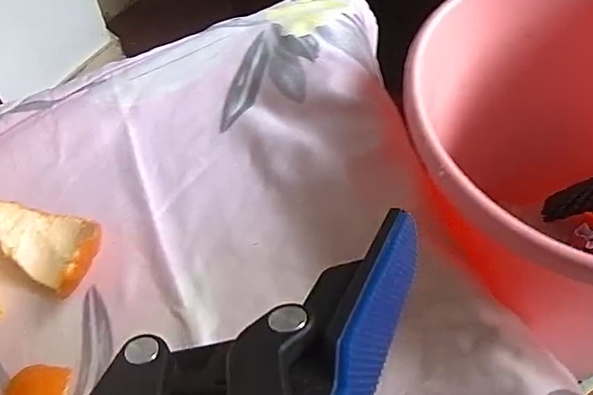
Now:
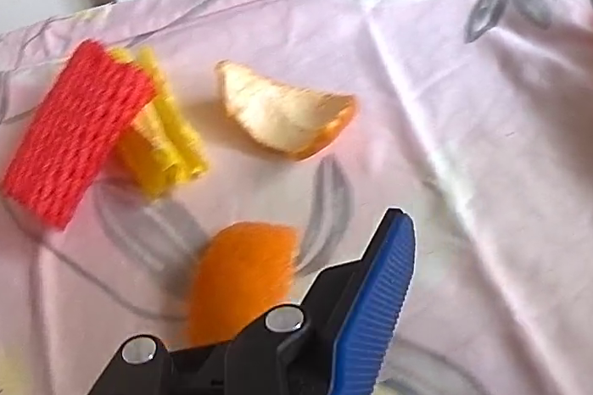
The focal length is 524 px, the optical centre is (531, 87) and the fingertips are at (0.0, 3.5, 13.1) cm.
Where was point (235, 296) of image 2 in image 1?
out of view
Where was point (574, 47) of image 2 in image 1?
[329, 122]
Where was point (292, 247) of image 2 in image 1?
[62, 392]
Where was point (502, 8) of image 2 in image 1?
[258, 82]
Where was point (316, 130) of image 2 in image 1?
[74, 263]
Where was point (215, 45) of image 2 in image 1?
[2, 171]
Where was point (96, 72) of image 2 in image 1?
out of view
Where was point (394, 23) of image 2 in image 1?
[151, 121]
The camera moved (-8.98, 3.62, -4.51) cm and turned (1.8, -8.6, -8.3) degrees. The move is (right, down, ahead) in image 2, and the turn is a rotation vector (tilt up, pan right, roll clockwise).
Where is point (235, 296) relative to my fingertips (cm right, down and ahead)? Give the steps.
Same point in image 1: out of view, so can't triangulate
Depth ≈ 15.6 cm
Right of the camera ≈ -10.6 cm
Down from the camera ≈ 7.5 cm
From the fingertips = (right, down, depth) - fingertips = (-10.6, 7.5, 15.6) - (0.0, 3.5, 13.1) = (-10.6, 4.0, 2.5) cm
Would closing now pinch that exact spot? no
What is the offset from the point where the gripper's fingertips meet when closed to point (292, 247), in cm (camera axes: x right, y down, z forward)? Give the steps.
Same point in image 1: (62, 392)
Lens distortion: too large to triangulate
Depth ≈ 18.0 cm
Right of the camera ≈ -9.2 cm
Down from the camera ≈ 6.2 cm
From the fingertips = (right, down, depth) - fingertips = (-9.2, 6.2, 18.0) - (0.0, 3.5, 13.1) = (-9.2, 2.7, 4.9) cm
Would closing now pinch that exact spot? no
